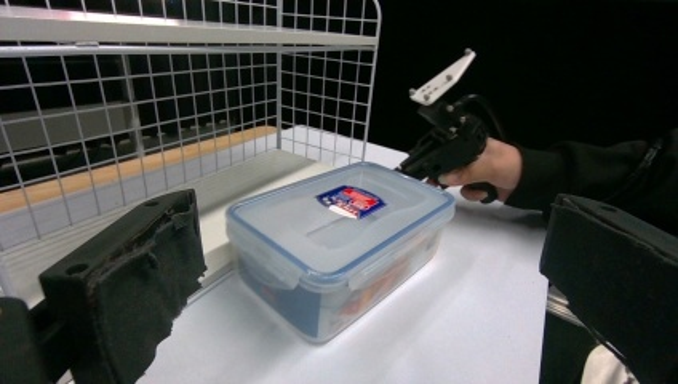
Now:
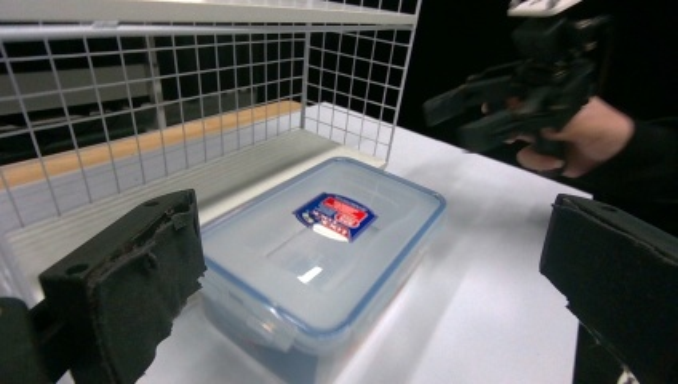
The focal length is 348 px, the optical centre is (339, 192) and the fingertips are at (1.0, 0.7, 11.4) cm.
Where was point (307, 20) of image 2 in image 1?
[278, 41]
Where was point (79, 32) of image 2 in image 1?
[57, 50]
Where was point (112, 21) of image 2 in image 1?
[89, 42]
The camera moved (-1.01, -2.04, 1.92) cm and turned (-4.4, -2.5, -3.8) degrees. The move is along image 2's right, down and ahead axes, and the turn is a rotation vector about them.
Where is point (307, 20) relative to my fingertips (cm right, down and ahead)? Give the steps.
In image 1: (278, 41)
Lens distortion: small, but the point shifts too little to triangulate reliably
Estimated depth ~ 23.9 cm
Right of the camera = (x - centre x) * depth / focal length = (307 - 339) * 23.9 / 348 = -2.2 cm
Down from the camera = (y - centre y) * depth / focal length = (20 - 192) * 23.9 / 348 = -11.8 cm
Offset = (right, down, depth) - fingertips = (-2.2, -11.8, 23.9) - (1.0, 0.7, 11.4) = (-3.2, -12.5, 12.5) cm
Would closing now pinch that exact spot? no
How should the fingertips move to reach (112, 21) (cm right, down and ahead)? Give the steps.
In image 1: (89, 42)
Lens distortion: small
Corrected for the turn = (89, 42) rotated by (4.4, 2.5, 3.8) degrees = (114, -2)
Parallax in y = -2 - 21 = -23 px
Pixels from centre = -2 - 192 = -194 px
Depth = (focal length * move down - pixels from centre * move ahead) / parallax = (348 * (-2.04) - (-194) * 1.92) / (-23) = (-709.92 - (-372.48)) / (-23) = -337.44 / (-23) = 14.7 cm
Right of the camera = (x - centre x) * depth / focal length = (112 - 339) * 14.7 / 348 = -9.6 cm
Down from the camera = (y - centre y) * depth / focal length = (21 - 192) * 14.7 / 348 = -7.2 cm
Offset = (right, down, depth) - fingertips = (-9.6, -7.2, 14.7) - (1.0, 0.7, 11.4) = (-10.6, -7.9, 3.3) cm
Would closing now pinch that exact spot? no
